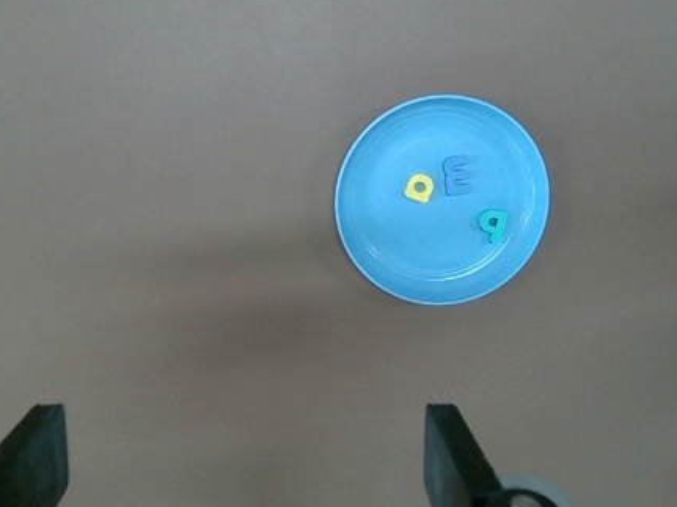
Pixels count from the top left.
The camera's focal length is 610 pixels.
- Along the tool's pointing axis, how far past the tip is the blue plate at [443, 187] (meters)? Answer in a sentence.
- To be level with the blue plate at [443, 187], the gripper must still advance 0.415 m.
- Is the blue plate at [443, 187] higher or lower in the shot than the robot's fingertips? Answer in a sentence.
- The blue plate at [443, 187] is higher in the shot.
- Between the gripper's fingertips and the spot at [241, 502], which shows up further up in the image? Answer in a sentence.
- In the image, the gripper's fingertips appear further up.
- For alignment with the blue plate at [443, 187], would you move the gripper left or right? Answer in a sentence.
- The side of the gripper that the blue plate at [443, 187] is on is the right.
